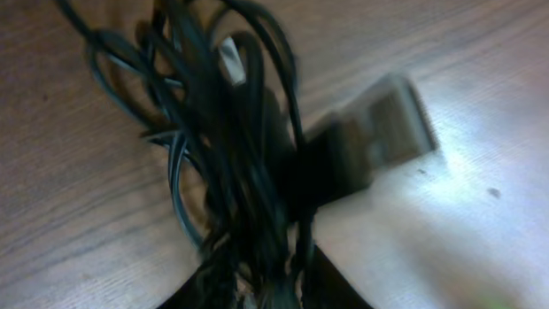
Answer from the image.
Estimate the camera's range to the spot at pixel (x=503, y=136).
around 201 mm
Estimate the camera's range to the spot at pixel (x=508, y=55).
around 183 mm
Estimate the camera's range to the spot at pixel (x=510, y=27).
around 178 mm
Estimate the camera's range to the spot at pixel (x=487, y=234).
around 225 mm
Estimate the camera's range to the spot at pixel (x=197, y=93).
around 140 mm
Estimate the camera's range to the spot at pixel (x=507, y=44).
around 181 mm
What distance is the spot at pixel (x=220, y=293) from the camera at?
around 63 mm
